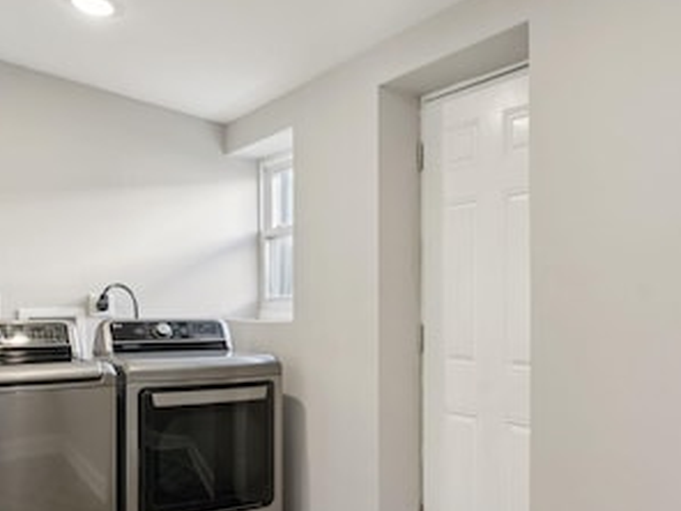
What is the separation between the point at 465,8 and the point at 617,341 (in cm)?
124

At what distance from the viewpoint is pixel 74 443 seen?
230cm

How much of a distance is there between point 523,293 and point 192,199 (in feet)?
6.82

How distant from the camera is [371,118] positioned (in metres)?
2.60

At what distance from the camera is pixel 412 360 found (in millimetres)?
2535

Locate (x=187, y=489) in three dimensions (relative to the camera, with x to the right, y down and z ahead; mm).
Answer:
(-639, 986, 2572)

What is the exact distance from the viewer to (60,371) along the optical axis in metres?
2.32

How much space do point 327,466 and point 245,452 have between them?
377mm

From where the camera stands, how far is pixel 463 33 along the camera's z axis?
2.22 metres

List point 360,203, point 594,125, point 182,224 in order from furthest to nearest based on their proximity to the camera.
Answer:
point 182,224
point 360,203
point 594,125

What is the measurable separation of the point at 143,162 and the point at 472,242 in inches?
75.6

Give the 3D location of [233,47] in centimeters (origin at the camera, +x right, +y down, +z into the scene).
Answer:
(-43, -84, 276)

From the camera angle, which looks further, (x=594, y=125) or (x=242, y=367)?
(x=242, y=367)

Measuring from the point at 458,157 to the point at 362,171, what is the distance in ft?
1.31

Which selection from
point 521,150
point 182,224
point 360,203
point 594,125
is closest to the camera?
point 594,125

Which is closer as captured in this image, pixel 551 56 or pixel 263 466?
pixel 551 56

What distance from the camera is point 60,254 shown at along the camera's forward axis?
3167 mm

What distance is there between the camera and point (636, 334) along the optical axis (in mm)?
1593

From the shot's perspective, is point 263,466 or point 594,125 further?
point 263,466

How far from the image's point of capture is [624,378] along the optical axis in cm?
161

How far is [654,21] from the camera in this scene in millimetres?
1651

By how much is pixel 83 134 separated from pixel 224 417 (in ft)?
5.30

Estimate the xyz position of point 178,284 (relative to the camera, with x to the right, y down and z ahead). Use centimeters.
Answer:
(-88, 17, 349)
